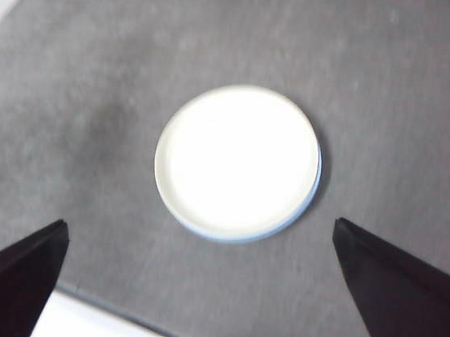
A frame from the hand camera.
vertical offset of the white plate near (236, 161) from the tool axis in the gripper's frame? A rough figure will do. Down by 12 cm
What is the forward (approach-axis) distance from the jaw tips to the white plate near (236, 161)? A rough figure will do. 33 cm
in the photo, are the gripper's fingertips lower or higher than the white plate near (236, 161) Lower
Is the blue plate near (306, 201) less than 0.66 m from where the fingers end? Yes
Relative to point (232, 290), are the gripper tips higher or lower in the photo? Higher
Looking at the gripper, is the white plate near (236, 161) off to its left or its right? Right
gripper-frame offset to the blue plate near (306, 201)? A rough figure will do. Right by 12 cm; down by 13 cm; forward by 25 cm
